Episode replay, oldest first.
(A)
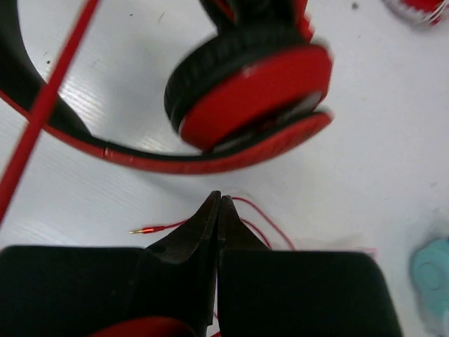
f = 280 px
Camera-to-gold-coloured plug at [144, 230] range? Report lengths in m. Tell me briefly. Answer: Roughly 0.315 m from the viewpoint.
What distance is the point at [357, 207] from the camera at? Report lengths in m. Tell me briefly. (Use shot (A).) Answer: 0.372 m from the camera.
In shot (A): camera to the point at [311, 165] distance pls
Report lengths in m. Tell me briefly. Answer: Approximately 0.359 m.
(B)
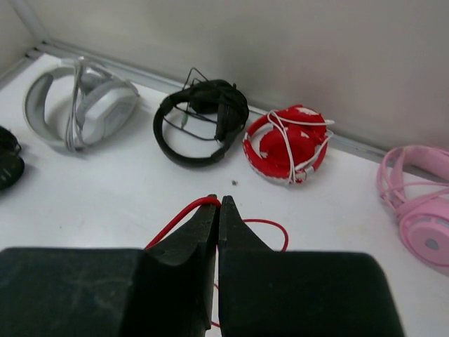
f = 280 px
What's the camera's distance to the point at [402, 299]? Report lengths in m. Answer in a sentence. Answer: It's roughly 0.394 m from the lens.
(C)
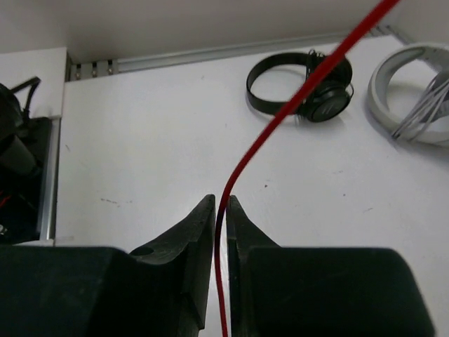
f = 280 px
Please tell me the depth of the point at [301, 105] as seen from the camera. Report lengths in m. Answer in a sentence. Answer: That's 0.412 m.
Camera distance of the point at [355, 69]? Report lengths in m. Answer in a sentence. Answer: The point at [355, 69] sits about 0.538 m away.
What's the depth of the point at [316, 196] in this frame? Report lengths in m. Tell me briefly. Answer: 0.366 m or so.
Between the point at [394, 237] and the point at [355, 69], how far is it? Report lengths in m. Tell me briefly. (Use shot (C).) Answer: About 0.347 m apart.
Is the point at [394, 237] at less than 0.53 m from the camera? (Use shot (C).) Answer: yes
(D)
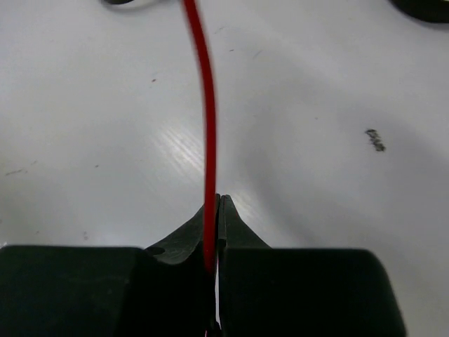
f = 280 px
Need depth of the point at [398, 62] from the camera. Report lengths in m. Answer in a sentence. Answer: It's 0.326 m away.
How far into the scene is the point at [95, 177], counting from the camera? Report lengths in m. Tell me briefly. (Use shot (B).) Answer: Estimated at 0.497 m.
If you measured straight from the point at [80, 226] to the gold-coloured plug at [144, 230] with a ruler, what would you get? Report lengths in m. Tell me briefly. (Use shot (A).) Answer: Roughly 0.068 m in a straight line.
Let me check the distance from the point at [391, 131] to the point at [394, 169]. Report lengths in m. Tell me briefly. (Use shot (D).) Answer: Estimated: 0.044 m.
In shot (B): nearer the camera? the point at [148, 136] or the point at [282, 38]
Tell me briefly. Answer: The point at [282, 38], I think.
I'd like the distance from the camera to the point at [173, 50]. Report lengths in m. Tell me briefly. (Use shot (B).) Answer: Somewhere near 0.563 m.
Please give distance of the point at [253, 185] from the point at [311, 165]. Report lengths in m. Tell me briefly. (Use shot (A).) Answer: About 0.082 m apart.
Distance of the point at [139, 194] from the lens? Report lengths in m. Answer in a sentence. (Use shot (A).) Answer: The depth is 0.315 m.
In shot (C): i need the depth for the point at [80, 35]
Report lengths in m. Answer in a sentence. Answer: The depth is 0.518 m.
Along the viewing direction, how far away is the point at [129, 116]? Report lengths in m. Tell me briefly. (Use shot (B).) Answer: Estimated at 0.569 m.
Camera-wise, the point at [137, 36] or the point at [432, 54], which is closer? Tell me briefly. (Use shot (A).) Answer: The point at [137, 36], by the look of it.
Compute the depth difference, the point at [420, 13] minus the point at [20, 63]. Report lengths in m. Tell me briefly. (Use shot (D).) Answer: Approximately -0.053 m.
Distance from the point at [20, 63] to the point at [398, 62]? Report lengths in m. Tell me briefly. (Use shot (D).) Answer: approx 0.497 m
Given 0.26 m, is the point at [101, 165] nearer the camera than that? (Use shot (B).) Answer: no
